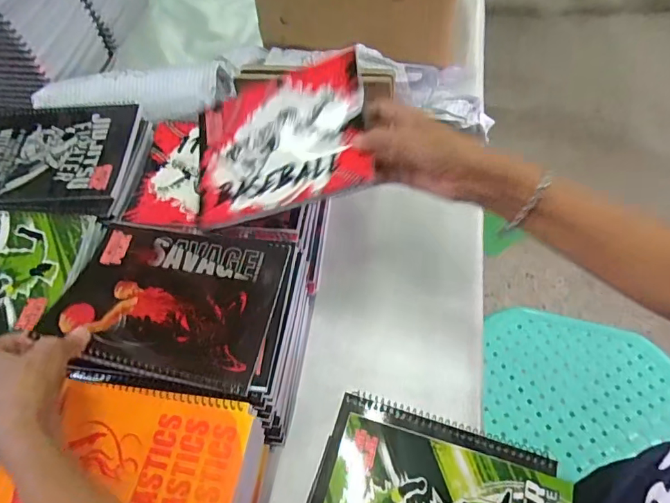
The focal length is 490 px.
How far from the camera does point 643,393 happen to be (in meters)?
0.704

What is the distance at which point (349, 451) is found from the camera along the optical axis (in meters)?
0.438

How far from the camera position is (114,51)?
79.6 cm

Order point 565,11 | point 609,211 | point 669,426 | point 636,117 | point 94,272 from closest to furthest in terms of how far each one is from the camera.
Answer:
point 609,211
point 94,272
point 669,426
point 636,117
point 565,11

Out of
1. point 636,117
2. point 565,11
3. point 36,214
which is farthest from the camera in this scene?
point 565,11

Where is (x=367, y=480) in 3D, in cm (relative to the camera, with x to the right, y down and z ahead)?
(2.8, 19.9, 42.6)

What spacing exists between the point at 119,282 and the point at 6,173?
235 millimetres

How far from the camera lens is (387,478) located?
0.426 m

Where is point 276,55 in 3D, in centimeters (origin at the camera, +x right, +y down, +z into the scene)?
(-8.3, -27.6, 68.9)

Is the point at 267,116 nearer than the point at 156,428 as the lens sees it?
No

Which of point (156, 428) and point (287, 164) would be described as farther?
point (287, 164)

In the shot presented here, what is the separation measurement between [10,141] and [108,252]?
0.236m

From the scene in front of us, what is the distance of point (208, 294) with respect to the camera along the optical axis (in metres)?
0.457

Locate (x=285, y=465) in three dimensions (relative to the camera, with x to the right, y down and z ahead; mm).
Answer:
(-48, 207, 472)

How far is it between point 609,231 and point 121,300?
0.419 m

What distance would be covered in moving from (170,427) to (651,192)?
4.842 feet

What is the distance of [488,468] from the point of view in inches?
16.64

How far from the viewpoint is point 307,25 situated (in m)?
0.675

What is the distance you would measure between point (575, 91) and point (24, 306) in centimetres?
170.5

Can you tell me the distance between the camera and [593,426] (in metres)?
0.683

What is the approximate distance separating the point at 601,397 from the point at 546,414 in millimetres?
86

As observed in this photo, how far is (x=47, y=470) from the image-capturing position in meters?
0.271

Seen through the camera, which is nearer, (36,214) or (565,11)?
(36,214)
